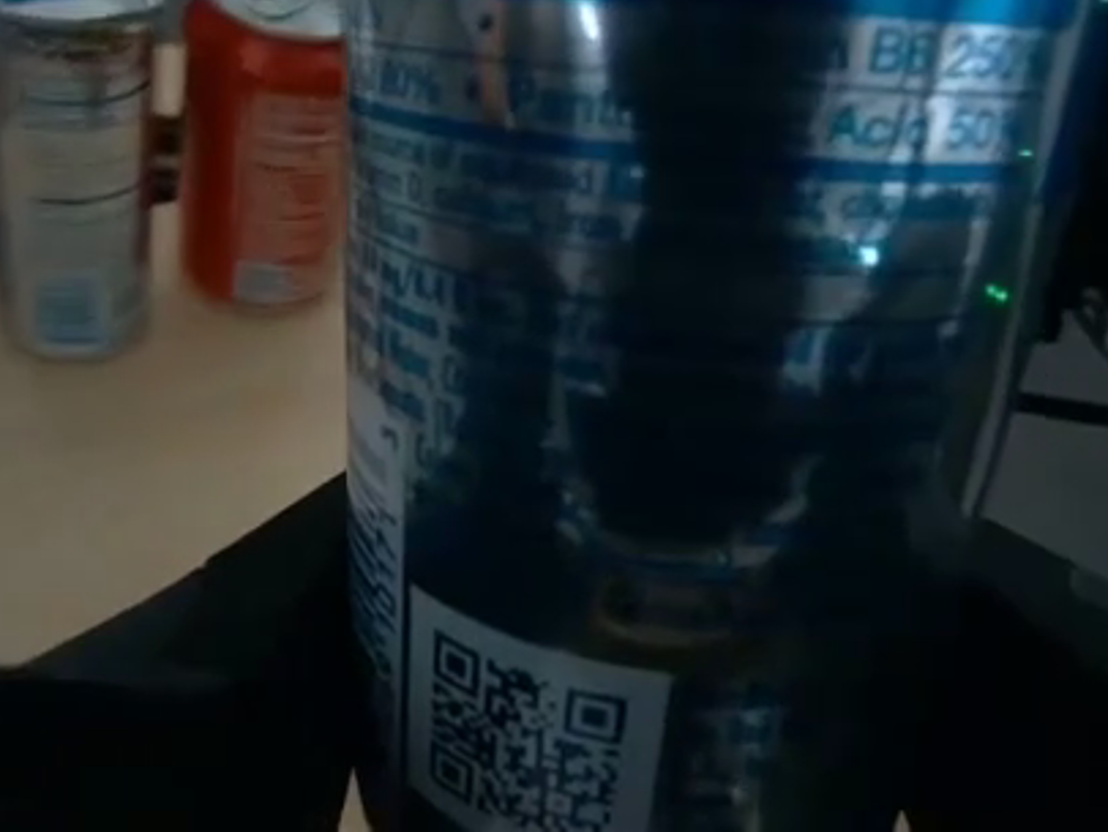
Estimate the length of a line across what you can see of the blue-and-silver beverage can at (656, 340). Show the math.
True span ≈ 4.9 cm
Edge pixels: (350, 340), (1022, 340)
Span in the image = 1022 - 350 = 672 px
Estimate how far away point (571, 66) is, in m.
0.05
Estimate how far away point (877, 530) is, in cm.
6.2
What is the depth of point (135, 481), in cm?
28.9
